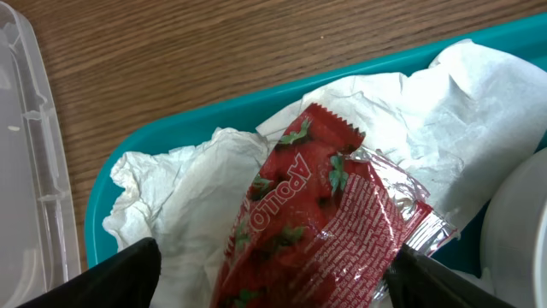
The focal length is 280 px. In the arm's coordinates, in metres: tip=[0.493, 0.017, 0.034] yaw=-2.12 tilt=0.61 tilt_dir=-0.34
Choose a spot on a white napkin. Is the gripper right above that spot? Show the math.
White napkin: at (453, 119)
Going straight down, the gripper lands at: (271, 253)
Gap right in the picture: about 0.074 m
Gap up in the picture: about 0.052 m
Picture right, in the arm's axes = (cos(yaw), sin(yaw)) = (cos(-2.12), sin(-2.12)) = (-0.522, -0.853)
Picture up, in the arm's axes = (-sin(yaw), cos(yaw)) = (0.853, -0.522)
Move = gap right * picture right + gap up * picture up = 0.074 * (-0.522, -0.853) + 0.052 * (0.853, -0.522) = (0.006, -0.090) m
Goal = tip + move = (0.493, 0.017) + (0.006, -0.090) = (0.499, -0.073) m
Length of the move = sqrt(0.006^2 + (-0.090)^2) = 0.090 m
Lined up (within 0.02 m)? 0.090 >= 0.02, so no
